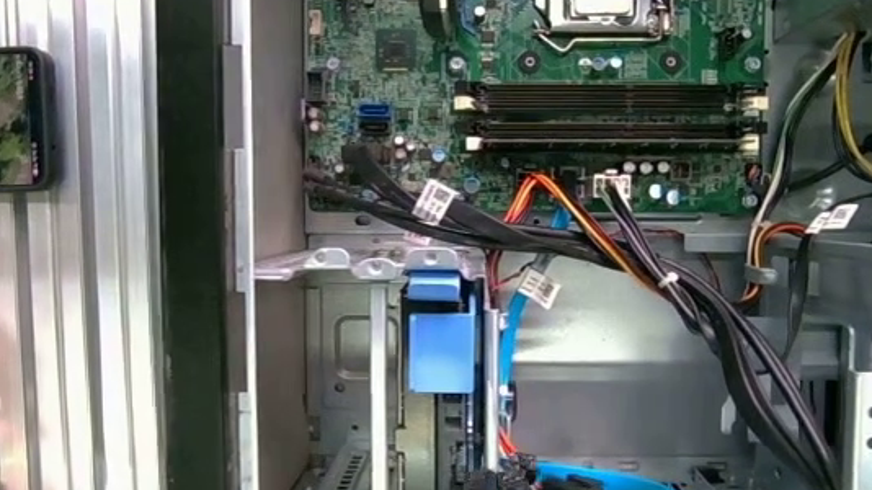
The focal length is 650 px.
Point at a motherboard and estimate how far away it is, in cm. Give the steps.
Position in the image: (528, 8)
Opposite edges: (309, 27), (765, 30)
Apparent size = √((765 - 309)² + (30 - 27)²) = 456 px
True size ≈ 24.2 cm
Depth = focal length · true size / apparent size = 650 · 24.2 / 456 = 34.5 cm
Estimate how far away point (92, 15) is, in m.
0.365
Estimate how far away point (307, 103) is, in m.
0.343
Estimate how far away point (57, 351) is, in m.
0.377
